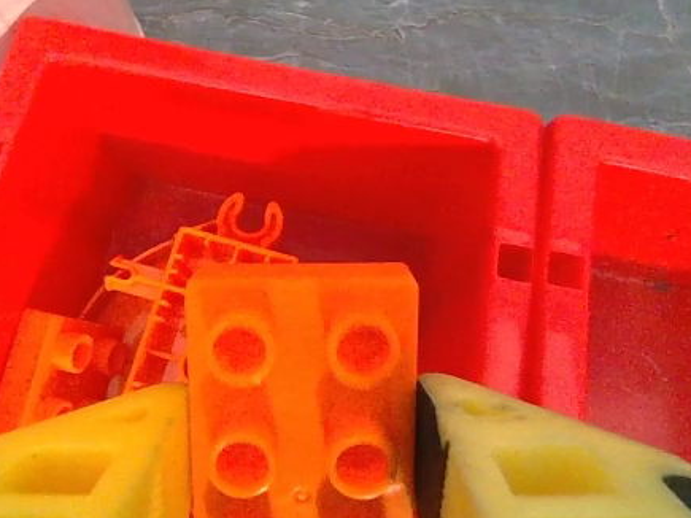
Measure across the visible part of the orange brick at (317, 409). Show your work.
Actual size ≈ 3.1 cm
Edge pixels: (188, 409), (413, 409)
Apparent size = 413 − 188 = 225 px
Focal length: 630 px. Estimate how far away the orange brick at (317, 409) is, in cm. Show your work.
Distance = focal length × actual size / apparent size = 630 × 3.1 / 225 = 8.7 cm
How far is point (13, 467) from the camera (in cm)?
7.0
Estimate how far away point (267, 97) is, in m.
0.136
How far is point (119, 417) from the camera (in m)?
0.078
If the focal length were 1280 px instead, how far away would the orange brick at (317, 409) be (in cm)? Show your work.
Distance = focal length × actual size / apparent size = 1280 × 3.1 / 225 = 17.6 cm
